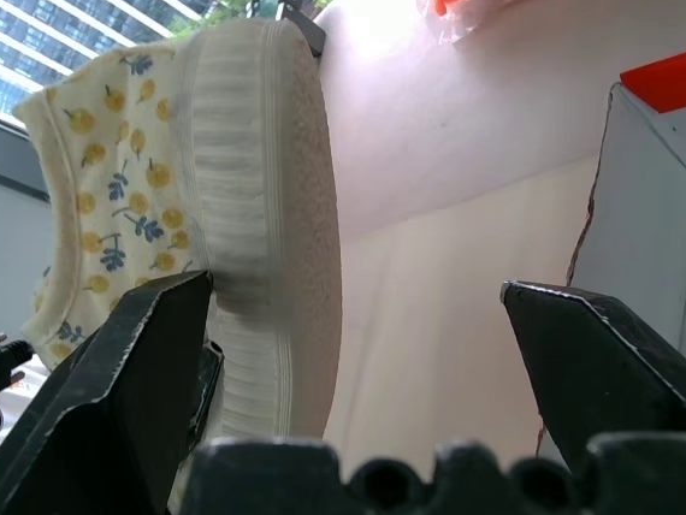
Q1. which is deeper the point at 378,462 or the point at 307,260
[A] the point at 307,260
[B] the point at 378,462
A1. [A] the point at 307,260

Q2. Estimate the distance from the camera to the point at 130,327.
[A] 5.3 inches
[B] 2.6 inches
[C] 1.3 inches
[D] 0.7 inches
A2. [B] 2.6 inches

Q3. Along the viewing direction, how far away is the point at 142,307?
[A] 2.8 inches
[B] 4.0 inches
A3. [A] 2.8 inches

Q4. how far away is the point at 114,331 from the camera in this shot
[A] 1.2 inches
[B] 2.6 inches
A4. [B] 2.6 inches

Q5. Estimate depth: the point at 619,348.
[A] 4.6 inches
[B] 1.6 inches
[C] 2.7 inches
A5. [C] 2.7 inches

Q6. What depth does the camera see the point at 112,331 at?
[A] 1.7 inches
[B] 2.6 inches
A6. [B] 2.6 inches

